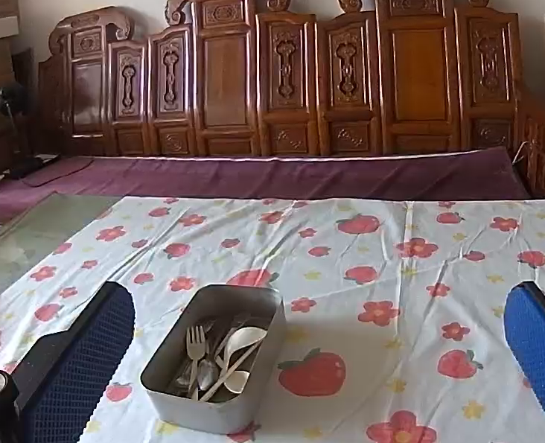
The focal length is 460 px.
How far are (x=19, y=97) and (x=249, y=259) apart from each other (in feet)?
5.286

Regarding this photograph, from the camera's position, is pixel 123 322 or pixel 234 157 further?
pixel 234 157

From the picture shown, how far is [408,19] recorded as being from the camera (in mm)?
1362

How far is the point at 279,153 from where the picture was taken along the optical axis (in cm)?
163.1

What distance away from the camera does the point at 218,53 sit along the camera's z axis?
1625mm

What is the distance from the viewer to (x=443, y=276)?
65.2 cm

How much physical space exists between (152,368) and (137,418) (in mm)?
64

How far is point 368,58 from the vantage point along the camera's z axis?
144.2 centimetres

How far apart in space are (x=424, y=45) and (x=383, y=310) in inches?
42.55

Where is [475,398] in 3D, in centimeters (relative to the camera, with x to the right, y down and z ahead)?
(21.4, 20.0, 44.0)

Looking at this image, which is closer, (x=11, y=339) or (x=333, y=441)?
(x=333, y=441)

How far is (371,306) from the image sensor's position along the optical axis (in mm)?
623

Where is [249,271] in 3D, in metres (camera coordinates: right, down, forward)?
(-0.037, 0.082, 0.748)

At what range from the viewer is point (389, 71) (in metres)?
1.426

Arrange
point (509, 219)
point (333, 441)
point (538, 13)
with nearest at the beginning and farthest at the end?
point (333, 441)
point (509, 219)
point (538, 13)

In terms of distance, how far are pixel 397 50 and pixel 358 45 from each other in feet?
0.449

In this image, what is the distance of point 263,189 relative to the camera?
1.344 m

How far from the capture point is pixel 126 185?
1.513 meters

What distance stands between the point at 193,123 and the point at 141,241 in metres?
0.931

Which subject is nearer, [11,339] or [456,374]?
[456,374]

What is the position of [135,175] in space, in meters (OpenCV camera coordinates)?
(-0.498, -0.157, 1.605)

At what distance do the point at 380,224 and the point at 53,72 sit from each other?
1807 millimetres

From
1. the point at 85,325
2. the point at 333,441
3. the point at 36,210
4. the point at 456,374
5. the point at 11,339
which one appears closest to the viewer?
the point at 85,325
